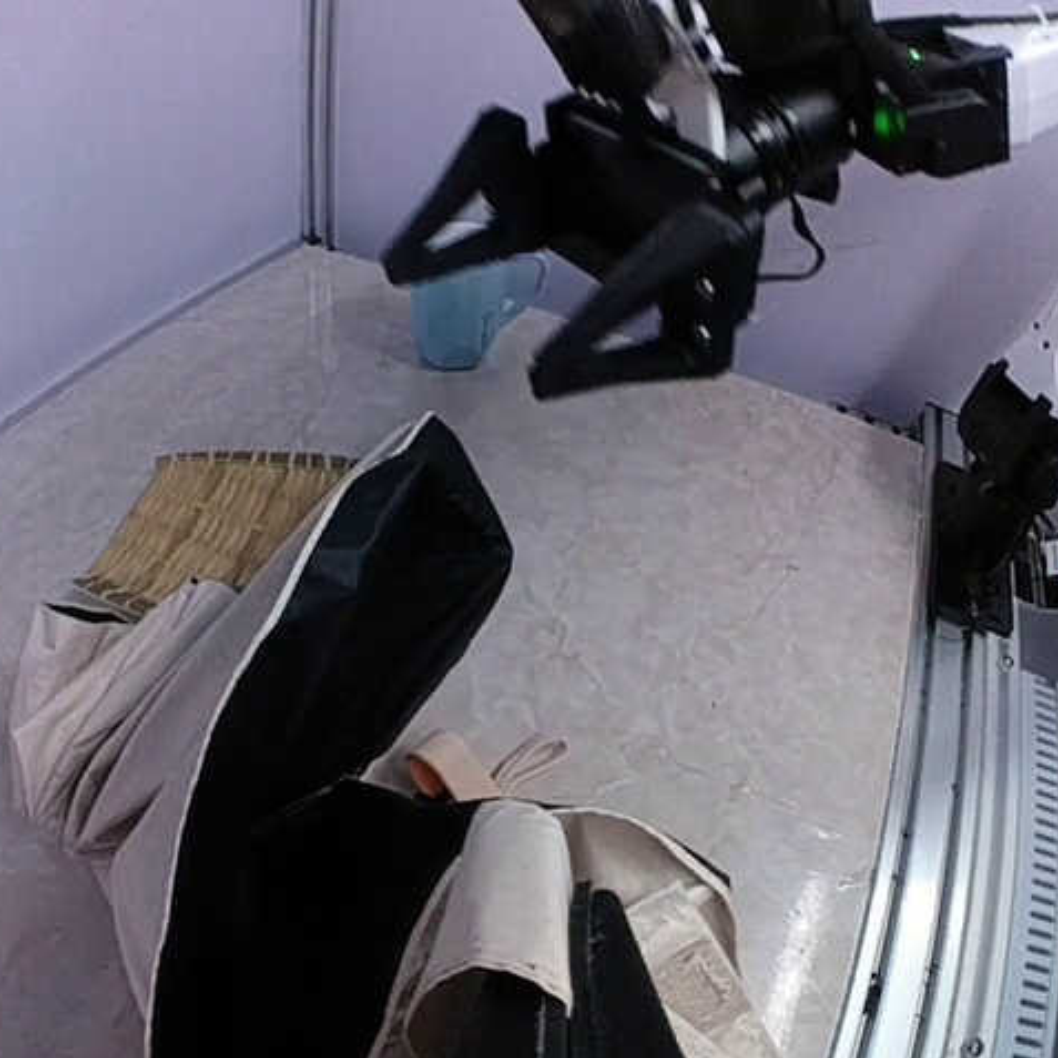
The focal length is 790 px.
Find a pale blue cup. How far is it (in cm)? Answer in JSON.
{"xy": [471, 311], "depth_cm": 61.7}
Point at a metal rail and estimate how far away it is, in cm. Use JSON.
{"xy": [952, 733], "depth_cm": 43.6}
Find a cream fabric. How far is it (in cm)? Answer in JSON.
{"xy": [509, 888], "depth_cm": 8.3}
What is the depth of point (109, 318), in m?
0.643
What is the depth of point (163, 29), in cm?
54.3
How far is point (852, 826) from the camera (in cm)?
38.7
